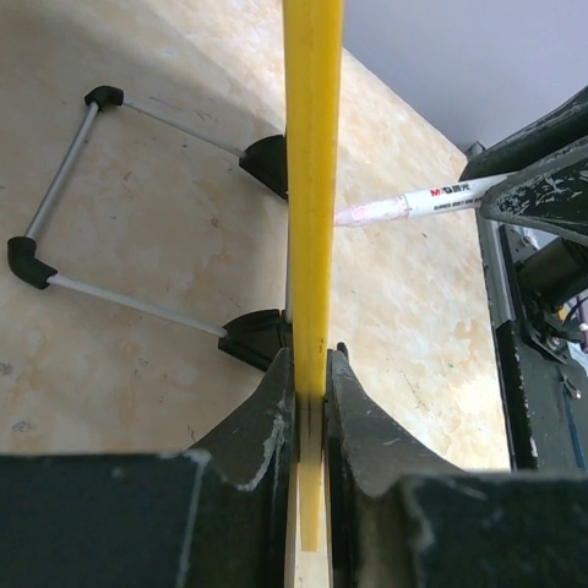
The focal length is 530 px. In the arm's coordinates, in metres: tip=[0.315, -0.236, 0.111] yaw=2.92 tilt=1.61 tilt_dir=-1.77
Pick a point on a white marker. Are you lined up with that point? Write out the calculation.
White marker: pixel (434, 201)
Where the gripper would land if lowered vertically: (171, 490)
Gap right in the picture ≈ 0.033 m
Gap up in the picture ≈ 0.066 m
Picture right, in the arm's axes = (cos(yaw), sin(yaw)) = (cos(2.92), sin(2.92)) = (-0.976, 0.220)
Picture up, in the arm's axes = (-sin(yaw), cos(yaw)) = (-0.220, -0.976)
Move = gap right × picture right + gap up × picture up = 0.033 × (-0.976, 0.220) + 0.066 × (-0.220, -0.976) = (-0.047, -0.057) m
Goal = tip + move = (0.315, -0.236) + (-0.047, -0.057) = (0.268, -0.293) m
Distance to move = √((-0.047)² + (-0.057)²) = 0.074 m
Lined up (within 0.02 m)? 0.074 ≥ 0.02, so no
